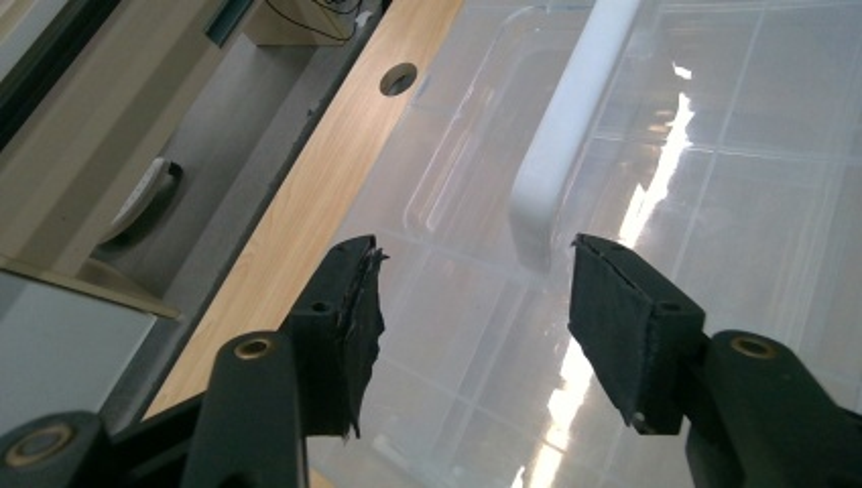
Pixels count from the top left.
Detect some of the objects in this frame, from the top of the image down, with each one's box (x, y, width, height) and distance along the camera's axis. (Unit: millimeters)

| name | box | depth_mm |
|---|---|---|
| white plastic bar | [508, 0, 132, 272] | 113 |
| beige cabinet | [0, 0, 352, 315] | 1130 |

